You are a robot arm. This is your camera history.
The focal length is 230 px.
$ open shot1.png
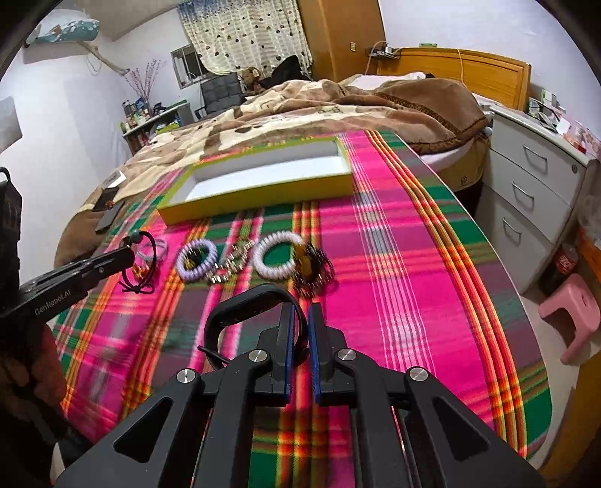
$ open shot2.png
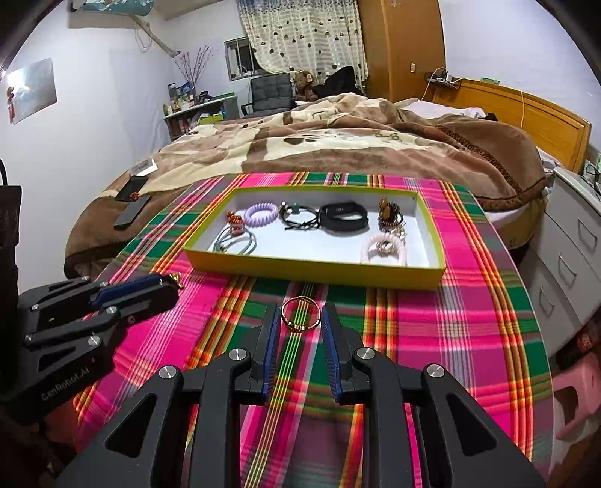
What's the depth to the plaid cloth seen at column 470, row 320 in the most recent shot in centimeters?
Its depth is about 16.9 centimetres.
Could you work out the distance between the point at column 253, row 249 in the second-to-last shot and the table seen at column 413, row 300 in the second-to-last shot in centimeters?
My estimate is 16.1 centimetres.
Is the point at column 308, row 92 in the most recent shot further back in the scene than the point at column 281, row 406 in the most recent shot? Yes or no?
Yes
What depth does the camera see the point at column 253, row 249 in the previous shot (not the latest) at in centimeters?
Maybe 23.7 centimetres.
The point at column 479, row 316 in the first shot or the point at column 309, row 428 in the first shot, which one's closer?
The nearer one is the point at column 309, row 428 in the first shot.
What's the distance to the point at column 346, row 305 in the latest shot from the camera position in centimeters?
That's 20.5 centimetres.
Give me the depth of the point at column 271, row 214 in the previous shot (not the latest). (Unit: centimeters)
27.6 centimetres, roughly.
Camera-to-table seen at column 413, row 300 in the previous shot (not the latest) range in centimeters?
16.3 centimetres, roughly.
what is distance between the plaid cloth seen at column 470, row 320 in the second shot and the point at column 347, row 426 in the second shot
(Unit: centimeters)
Roughly 14.8 centimetres in a straight line.
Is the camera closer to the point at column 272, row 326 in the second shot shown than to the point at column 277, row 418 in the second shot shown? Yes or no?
Yes
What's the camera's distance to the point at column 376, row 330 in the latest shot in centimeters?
Maybe 18.2 centimetres.
